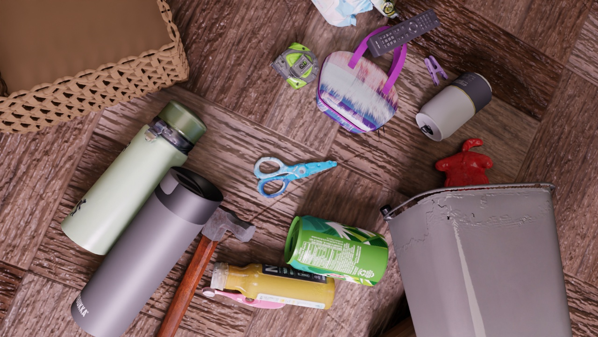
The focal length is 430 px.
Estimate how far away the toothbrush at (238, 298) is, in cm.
67.2
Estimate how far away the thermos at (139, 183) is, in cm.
60.0
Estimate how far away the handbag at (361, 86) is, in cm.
67.3
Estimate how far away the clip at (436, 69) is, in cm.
71.6
